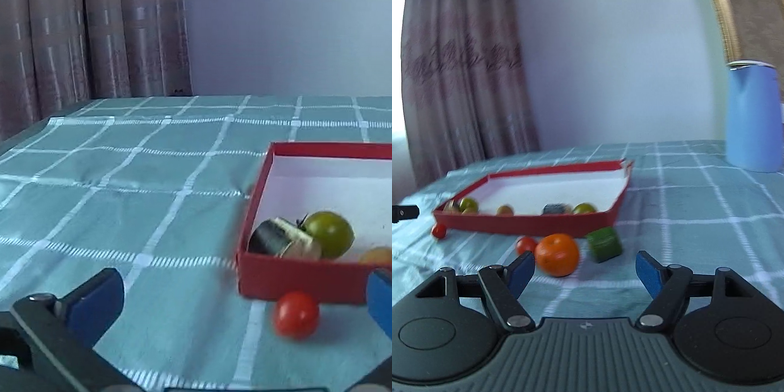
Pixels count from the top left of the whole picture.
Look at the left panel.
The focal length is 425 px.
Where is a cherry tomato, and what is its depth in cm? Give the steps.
Pixel: (296, 315)
Edge pixels: (272, 313), (319, 319)
Apparent size = √((319 - 272)² + (319 - 313)²) = 47 px
Actual size ≈ 2.5 cm
Distance from the camera = focal length × actual size / apparent size = 425 × 2.5 / 47 = 22.6 cm
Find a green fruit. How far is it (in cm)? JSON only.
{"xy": [329, 233], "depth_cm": 26.8}
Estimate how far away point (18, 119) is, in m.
0.872
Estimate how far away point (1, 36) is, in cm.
80.1
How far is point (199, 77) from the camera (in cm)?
141.8
